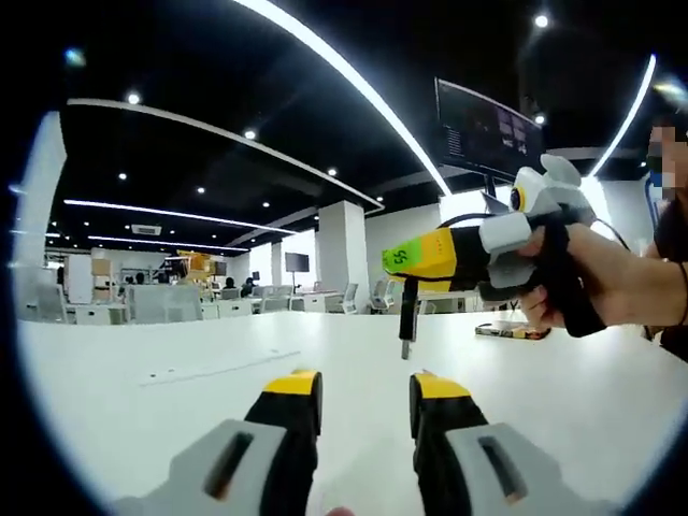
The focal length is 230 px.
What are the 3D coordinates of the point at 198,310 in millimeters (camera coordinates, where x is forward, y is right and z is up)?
(1071, -960, -270)

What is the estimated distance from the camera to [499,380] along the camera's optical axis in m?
0.20

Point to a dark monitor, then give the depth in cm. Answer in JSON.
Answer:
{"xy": [489, 129], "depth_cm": 62.4}

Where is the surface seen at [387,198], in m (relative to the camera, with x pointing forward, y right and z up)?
(4.962, 0.606, 1.493)

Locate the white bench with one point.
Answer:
(129, 430)

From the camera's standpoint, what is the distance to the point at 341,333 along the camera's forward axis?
1.733 ft

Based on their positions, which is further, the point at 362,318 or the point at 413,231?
the point at 413,231

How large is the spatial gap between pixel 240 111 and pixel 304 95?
32.32 inches

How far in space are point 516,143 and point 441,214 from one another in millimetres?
4265

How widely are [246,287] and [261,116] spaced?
333.3 centimetres

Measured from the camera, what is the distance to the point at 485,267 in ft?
0.41

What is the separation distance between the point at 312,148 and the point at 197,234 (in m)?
4.59

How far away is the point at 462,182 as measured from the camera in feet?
13.37

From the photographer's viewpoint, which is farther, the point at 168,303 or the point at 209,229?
the point at 209,229

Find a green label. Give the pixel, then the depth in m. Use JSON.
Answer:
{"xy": [400, 257], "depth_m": 0.147}

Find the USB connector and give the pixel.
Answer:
[405, 346]

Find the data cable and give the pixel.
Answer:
[409,306]

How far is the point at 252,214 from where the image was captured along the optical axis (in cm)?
505.8

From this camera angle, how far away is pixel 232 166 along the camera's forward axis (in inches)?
119.79

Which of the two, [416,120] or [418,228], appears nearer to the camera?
[416,120]

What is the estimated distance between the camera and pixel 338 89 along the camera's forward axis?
1965mm

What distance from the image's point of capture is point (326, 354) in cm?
37.2
